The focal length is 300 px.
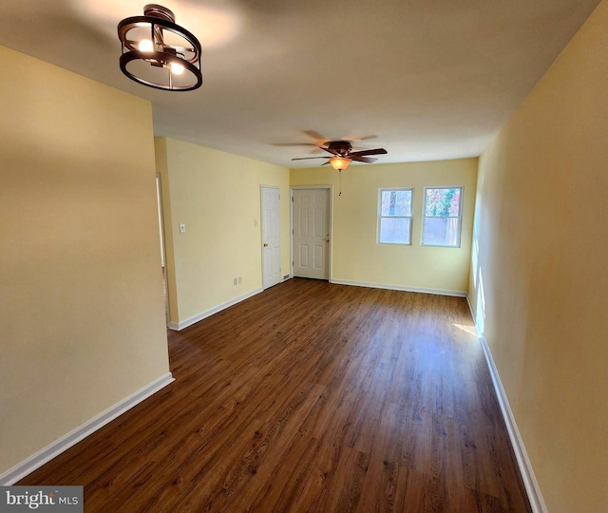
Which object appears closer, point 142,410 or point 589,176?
point 589,176

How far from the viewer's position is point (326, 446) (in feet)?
6.65

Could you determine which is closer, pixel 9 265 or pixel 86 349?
pixel 9 265

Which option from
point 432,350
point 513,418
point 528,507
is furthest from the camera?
point 432,350

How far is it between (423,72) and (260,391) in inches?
108

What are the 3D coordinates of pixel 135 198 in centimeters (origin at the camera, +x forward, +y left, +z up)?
(236, 135, 47)

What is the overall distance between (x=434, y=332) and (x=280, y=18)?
3711mm

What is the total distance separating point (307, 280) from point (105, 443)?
479 centimetres

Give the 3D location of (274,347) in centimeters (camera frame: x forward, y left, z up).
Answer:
(344, 35, -106)

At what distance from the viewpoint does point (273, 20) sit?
1356mm

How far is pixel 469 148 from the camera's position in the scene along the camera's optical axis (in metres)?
4.18

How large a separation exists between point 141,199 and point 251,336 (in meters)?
2.07

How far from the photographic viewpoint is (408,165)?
17.7 feet

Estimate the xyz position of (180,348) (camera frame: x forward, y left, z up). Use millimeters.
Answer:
(3412, 1432, -1059)

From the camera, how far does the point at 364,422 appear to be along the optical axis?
2.26 metres

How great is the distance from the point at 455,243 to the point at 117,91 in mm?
5256

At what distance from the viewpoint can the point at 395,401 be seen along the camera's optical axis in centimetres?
250

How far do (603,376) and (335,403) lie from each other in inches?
71.1

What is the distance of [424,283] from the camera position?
5598mm

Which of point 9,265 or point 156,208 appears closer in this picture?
point 9,265

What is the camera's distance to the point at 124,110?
224 cm

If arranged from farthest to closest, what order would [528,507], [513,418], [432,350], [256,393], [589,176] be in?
[432,350] > [256,393] > [513,418] > [528,507] > [589,176]

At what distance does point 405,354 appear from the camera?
3.28 meters
